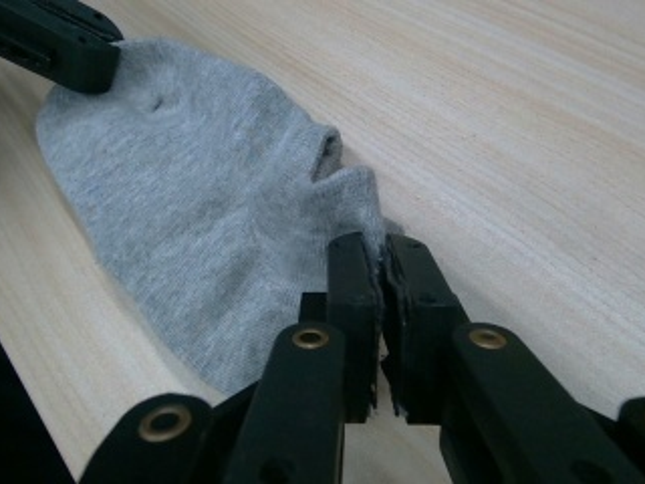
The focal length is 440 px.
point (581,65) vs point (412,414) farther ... Point (581,65).
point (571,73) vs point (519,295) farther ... Point (571,73).
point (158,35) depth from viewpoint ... 21 centimeters.
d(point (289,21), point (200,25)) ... 4 centimeters.
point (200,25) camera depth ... 20 centimeters.
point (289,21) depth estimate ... 19 centimeters.
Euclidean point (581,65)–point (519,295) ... 9 centimeters.
